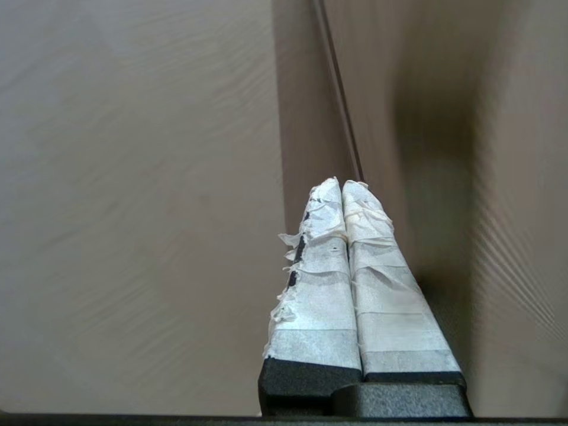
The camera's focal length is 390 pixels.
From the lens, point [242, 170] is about 0.457 metres away.
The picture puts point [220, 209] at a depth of 0.456 metres.
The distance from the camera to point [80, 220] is 0.453 metres.
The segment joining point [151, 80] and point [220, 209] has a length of 0.162 metres.
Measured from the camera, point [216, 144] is 0.459 metres away.
